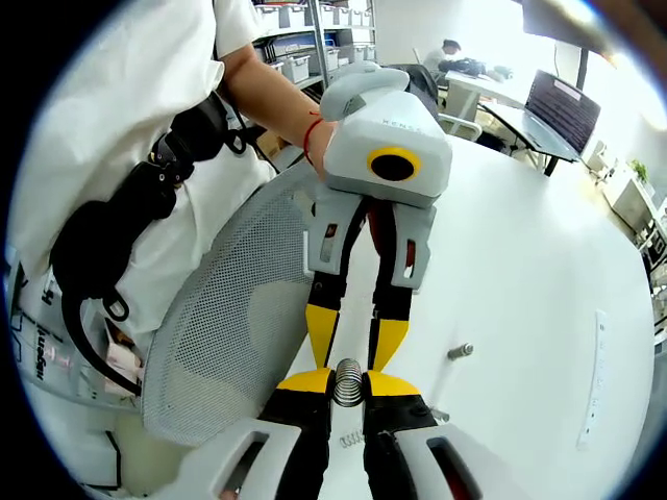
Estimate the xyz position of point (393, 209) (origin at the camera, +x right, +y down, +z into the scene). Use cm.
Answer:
(3.4, -3.9, 14.8)

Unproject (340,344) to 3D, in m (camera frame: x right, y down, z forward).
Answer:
(-0.005, 0.107, 0.289)

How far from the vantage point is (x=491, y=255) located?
330 mm

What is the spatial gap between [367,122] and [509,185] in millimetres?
537

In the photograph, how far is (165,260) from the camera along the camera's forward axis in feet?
0.487

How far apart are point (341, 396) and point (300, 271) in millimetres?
249

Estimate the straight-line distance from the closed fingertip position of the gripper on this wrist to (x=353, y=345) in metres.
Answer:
0.168

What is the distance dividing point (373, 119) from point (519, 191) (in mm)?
548

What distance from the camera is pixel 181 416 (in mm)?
162

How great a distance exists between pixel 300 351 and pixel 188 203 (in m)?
0.235

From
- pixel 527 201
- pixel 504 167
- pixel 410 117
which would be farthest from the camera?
pixel 504 167

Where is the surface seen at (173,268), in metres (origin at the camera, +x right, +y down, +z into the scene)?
(-0.158, 0.002, 0.161)

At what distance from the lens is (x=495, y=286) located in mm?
302

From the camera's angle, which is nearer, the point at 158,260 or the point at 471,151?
the point at 158,260

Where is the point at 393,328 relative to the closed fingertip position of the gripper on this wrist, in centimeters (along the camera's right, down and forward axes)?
(2.9, -2.0, 1.4)

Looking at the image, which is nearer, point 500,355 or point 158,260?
point 158,260

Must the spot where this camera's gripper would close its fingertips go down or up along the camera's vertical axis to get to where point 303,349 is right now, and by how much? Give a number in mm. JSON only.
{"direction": "down", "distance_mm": 55}

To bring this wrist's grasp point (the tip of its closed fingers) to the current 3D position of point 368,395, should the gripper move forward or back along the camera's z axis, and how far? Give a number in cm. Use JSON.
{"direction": "back", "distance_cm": 4.1}

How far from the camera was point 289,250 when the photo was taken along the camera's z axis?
1.015 ft

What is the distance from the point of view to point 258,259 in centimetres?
27.9

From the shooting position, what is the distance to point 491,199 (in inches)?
15.56

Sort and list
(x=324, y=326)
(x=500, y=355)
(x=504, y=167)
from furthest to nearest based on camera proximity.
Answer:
(x=504, y=167)
(x=500, y=355)
(x=324, y=326)

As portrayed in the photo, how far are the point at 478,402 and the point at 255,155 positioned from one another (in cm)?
46.0

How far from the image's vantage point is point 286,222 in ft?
0.981

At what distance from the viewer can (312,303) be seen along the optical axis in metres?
0.139

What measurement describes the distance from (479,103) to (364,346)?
2.853ft
